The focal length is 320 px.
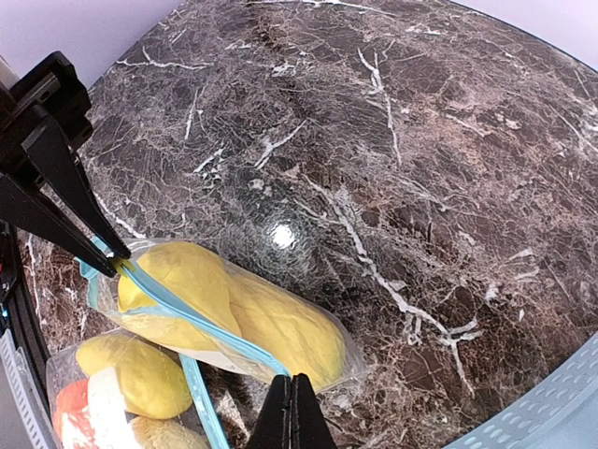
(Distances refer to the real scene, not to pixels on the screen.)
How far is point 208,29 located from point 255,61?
16.2 centimetres

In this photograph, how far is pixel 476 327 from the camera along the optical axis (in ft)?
0.653

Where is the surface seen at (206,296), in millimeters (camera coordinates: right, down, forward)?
(-46, 39, 170)

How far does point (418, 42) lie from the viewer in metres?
0.315

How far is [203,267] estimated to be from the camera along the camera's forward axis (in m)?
0.179

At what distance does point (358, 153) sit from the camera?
281 mm

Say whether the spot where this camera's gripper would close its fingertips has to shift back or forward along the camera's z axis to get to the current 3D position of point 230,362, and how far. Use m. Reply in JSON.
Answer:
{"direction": "forward", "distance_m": 0.072}

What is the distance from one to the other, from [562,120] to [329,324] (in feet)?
0.999

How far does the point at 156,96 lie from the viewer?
0.413 m

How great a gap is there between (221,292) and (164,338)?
0.043 m

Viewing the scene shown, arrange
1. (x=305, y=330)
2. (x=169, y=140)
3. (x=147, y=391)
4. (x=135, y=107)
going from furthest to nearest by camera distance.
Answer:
(x=135, y=107) > (x=169, y=140) > (x=147, y=391) > (x=305, y=330)

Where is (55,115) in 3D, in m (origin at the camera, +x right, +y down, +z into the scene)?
(-0.122, -0.057, 0.129)

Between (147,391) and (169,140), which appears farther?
(169,140)

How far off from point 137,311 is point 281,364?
0.082 metres

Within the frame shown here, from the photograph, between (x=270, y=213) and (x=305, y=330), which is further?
(x=270, y=213)

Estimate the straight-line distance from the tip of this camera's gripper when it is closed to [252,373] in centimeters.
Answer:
8.5

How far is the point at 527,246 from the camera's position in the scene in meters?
0.207

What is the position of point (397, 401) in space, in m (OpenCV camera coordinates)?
(0.077, 0.126, 0.197)

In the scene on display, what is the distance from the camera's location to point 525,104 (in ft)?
0.815

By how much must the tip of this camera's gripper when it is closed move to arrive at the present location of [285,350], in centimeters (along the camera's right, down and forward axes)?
(-0.3, 1.6, 7.3)

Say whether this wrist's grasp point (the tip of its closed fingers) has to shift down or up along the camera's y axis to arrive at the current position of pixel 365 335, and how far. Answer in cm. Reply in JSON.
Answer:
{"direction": "down", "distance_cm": 2.9}

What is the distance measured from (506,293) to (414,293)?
0.245ft

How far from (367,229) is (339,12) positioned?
32.1 centimetres

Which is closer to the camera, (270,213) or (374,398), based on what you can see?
(374,398)

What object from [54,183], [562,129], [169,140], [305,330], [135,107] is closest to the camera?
[54,183]

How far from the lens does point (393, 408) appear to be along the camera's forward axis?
19.6 centimetres

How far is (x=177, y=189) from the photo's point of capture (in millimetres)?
328
